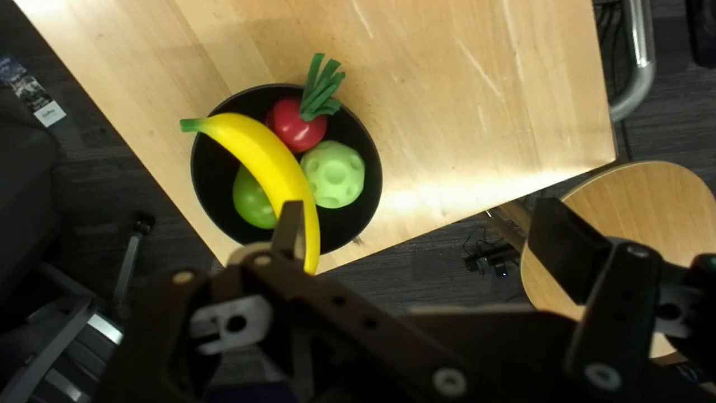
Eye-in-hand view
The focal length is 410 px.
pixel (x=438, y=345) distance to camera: 2.9 in
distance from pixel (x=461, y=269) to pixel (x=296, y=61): 52.7 in
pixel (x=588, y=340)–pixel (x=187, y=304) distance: 3.3 in
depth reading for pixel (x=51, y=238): 52.4 in
